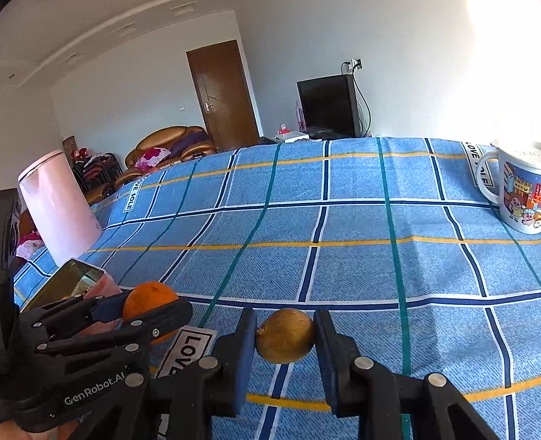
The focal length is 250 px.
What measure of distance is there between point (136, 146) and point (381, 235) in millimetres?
4103

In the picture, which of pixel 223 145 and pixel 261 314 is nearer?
pixel 261 314

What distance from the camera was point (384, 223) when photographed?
0.249 m

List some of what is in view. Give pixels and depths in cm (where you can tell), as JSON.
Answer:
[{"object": "brown kiwi", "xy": [285, 336], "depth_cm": 9.8}, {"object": "orange", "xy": [147, 298], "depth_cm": 14.7}, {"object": "pink upright container", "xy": [58, 212]}]

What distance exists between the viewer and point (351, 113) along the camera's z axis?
1.374 m

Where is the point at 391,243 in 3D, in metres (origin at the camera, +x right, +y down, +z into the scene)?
(0.116, 0.020, 0.217)

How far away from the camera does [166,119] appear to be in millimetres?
3702

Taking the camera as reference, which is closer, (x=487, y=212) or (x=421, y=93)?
(x=487, y=212)

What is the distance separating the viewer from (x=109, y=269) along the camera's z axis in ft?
0.993

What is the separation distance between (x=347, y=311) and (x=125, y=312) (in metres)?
0.162

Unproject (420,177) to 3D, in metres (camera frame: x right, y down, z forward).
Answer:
(0.195, -0.062, 0.281)

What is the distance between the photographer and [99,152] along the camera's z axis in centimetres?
344.3

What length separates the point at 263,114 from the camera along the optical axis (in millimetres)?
3919

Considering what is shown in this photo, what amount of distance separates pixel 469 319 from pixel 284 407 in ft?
0.470

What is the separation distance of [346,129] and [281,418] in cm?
164.3

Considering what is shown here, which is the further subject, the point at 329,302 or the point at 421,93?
the point at 421,93

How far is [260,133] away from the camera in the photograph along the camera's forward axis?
440.3cm

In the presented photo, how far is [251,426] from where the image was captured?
107mm
